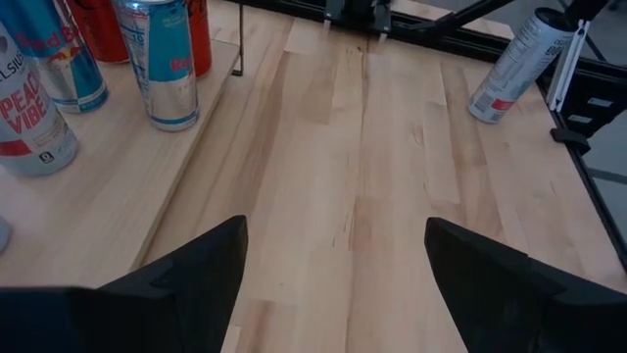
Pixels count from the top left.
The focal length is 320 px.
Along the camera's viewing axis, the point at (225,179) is 36 cm out.
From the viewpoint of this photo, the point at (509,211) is 40 cm away.
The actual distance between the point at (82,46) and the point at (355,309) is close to 35 cm.
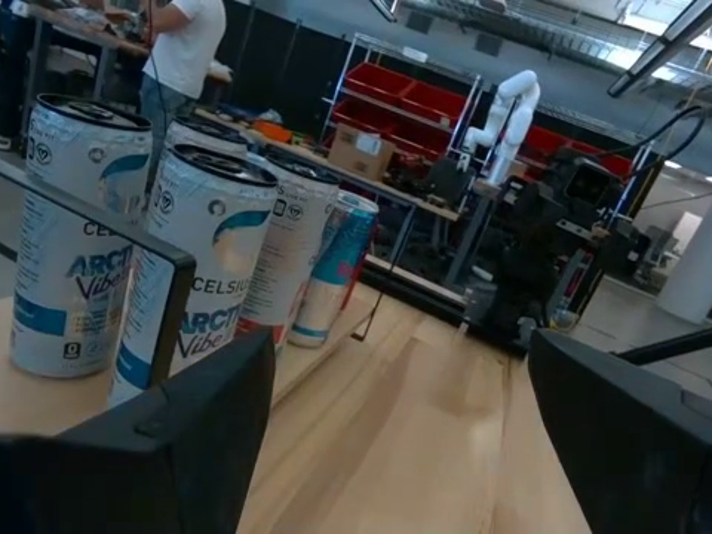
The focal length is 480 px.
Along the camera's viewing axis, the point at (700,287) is 423 cm out.
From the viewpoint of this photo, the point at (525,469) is 45 cm away.
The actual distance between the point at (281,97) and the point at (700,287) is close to 420 cm.
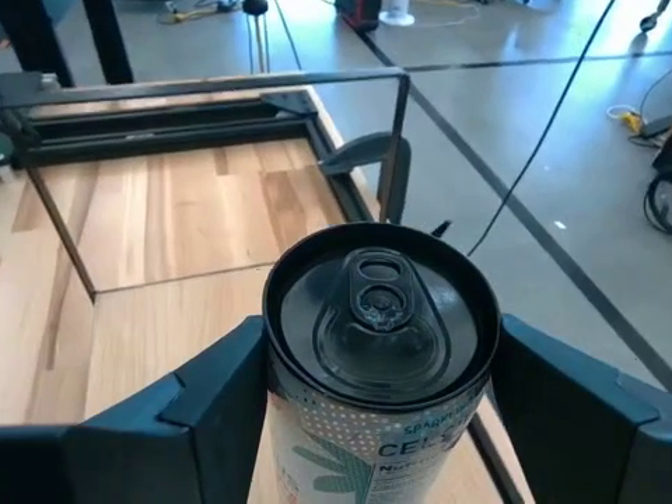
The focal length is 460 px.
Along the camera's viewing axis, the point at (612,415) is 6 cm out.
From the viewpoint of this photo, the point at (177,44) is 288 cm away.
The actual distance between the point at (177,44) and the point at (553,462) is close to 328 cm.
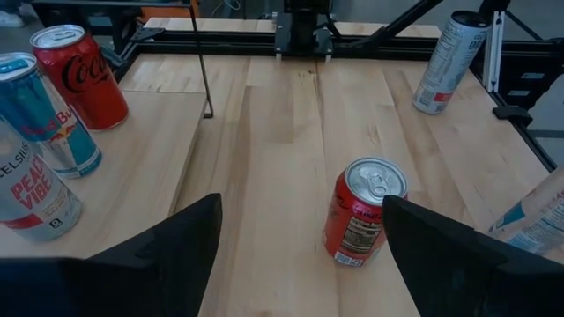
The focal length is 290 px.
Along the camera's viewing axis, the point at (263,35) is 66 cm out.
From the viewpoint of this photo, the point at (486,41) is 57 cm away.
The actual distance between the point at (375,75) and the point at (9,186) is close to 58 cm.
